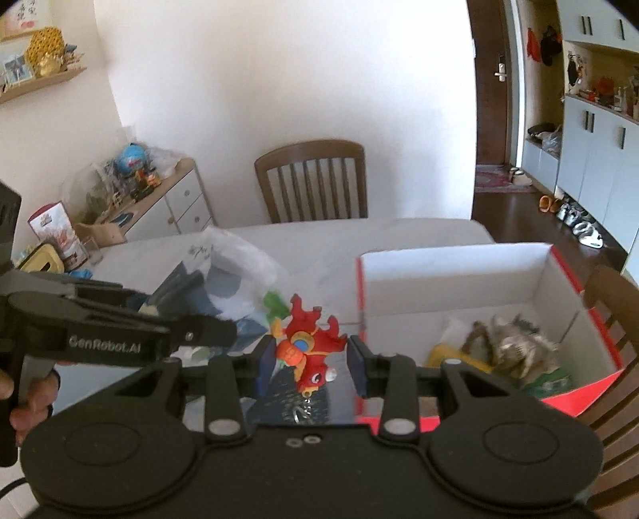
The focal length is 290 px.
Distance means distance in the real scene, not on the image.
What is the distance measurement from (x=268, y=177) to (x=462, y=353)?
105.9 cm

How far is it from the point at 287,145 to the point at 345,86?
35.4 centimetres

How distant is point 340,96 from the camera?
1031 millimetres

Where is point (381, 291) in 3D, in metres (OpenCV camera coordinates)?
(0.091, 0.025, 0.385)

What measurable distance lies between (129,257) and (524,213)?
8.170ft

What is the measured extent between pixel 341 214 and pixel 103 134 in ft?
3.884

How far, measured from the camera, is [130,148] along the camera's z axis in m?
1.110

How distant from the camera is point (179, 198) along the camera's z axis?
1.127 metres

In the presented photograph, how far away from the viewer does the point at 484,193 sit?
2169mm

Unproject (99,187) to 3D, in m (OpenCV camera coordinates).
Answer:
(-0.852, -0.342, 0.931)

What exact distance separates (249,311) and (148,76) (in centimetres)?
140.3

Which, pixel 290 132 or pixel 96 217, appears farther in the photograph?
pixel 290 132

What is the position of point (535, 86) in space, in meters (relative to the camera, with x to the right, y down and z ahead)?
(2.064, -1.728, 1.751)

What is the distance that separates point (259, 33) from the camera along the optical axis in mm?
872

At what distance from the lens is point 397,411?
2.50 inches

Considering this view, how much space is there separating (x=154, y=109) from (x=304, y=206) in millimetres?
855

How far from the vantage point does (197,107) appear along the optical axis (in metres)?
1.083

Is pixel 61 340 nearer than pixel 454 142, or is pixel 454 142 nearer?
pixel 61 340

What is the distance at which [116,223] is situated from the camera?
32.99 inches

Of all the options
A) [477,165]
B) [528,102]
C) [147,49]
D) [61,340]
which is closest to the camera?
[61,340]

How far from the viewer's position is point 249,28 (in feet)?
2.806

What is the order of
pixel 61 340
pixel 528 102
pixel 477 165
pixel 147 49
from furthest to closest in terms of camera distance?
pixel 477 165 > pixel 528 102 > pixel 147 49 > pixel 61 340

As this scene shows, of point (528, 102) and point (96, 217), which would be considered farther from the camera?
point (528, 102)
